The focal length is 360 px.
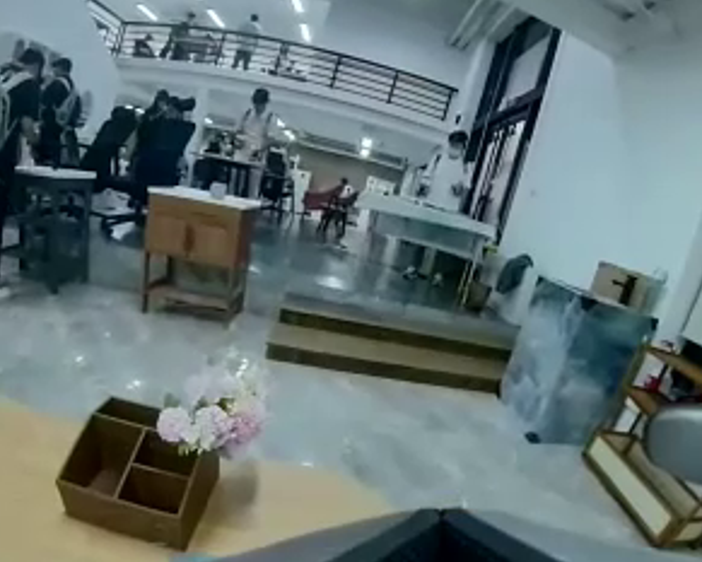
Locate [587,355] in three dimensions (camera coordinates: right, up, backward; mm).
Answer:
(1079, -332, -1419)

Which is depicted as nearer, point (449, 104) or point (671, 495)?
point (671, 495)

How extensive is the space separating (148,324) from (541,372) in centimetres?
215.6

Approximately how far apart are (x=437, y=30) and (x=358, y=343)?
5888mm

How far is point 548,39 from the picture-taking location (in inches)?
141.08

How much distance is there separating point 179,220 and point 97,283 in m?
0.996

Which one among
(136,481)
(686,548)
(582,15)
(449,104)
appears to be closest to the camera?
(136,481)

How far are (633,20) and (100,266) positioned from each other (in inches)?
161.21

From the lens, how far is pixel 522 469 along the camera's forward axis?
132.0 cm

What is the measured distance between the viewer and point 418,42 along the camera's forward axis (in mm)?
5616

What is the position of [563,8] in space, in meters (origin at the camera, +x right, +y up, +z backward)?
(1.301, 1.884, -1.896)

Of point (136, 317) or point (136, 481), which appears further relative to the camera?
point (136, 317)

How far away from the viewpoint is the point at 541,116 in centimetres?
306.3

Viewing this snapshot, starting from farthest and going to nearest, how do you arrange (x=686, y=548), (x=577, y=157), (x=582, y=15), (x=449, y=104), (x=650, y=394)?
(x=449, y=104), (x=577, y=157), (x=582, y=15), (x=650, y=394), (x=686, y=548)

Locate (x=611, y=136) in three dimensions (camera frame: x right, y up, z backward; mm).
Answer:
(1702, 1044, -2010)

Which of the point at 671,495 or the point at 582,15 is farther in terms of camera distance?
the point at 582,15

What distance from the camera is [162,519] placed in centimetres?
38.7

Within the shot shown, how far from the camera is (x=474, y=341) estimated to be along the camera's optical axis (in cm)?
226.3

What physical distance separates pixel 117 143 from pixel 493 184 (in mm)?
4104

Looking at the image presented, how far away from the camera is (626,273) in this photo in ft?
5.195

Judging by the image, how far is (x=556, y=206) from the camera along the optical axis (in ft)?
8.470

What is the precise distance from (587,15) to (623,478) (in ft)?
9.309

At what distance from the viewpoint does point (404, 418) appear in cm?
159.5
